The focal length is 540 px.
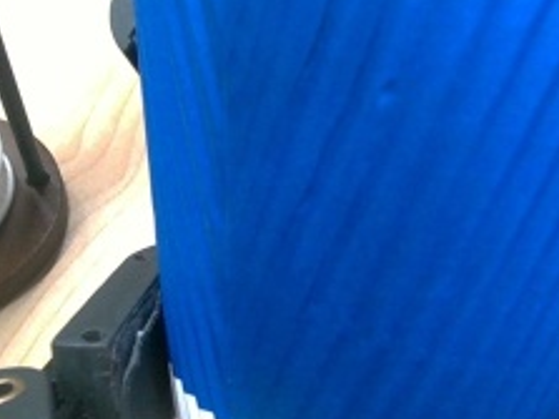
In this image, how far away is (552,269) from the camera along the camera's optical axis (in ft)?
0.17

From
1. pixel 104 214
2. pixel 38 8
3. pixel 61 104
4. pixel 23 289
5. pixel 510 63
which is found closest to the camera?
pixel 510 63

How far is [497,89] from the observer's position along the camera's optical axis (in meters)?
0.04

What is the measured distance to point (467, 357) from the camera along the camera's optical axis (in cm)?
5.5

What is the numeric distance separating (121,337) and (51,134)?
0.671ft

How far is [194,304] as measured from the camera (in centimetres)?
6.0

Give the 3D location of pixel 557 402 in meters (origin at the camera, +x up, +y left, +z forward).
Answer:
(-0.024, -0.034, 0.063)

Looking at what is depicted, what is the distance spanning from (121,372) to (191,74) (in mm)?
39

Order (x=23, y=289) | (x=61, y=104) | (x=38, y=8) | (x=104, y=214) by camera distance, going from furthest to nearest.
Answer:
(x=38, y=8) > (x=61, y=104) > (x=104, y=214) > (x=23, y=289)

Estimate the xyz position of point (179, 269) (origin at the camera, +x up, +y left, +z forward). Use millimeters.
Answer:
(-7, 11, 61)

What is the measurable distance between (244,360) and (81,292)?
6.09 inches

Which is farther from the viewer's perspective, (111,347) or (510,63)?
(111,347)

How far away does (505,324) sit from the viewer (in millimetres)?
54

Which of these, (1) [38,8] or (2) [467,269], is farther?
(1) [38,8]

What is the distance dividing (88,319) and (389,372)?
0.131 feet

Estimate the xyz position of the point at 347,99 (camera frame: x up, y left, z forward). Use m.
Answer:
(0.009, -0.006, 0.044)

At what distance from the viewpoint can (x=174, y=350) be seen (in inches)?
2.71

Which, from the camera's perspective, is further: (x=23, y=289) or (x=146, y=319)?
(x=23, y=289)

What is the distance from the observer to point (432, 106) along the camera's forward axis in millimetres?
44

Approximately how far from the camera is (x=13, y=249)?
0.638ft

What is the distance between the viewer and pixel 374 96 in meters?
0.04

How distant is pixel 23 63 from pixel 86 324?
250 millimetres
